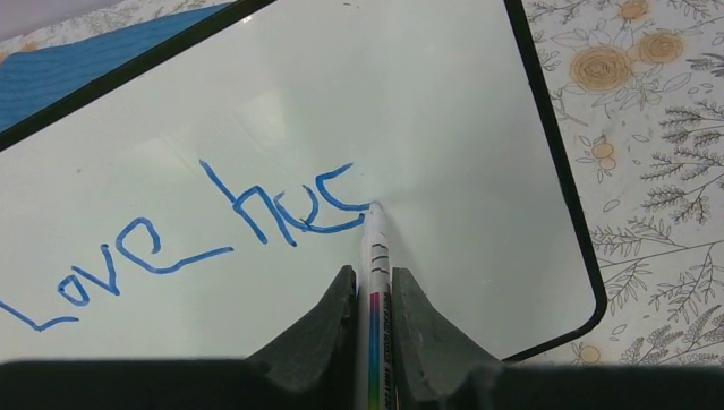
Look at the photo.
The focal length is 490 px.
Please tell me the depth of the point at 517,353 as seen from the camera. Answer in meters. Approximately 0.240 meters.
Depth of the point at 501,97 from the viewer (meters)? 0.181 meters.
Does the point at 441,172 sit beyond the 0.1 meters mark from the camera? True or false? True
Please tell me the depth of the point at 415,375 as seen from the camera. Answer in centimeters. Roughly 7.2 centimeters from the viewpoint.
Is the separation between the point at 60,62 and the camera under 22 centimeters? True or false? False
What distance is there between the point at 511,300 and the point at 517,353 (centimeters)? Looks like 3.6 centimeters.
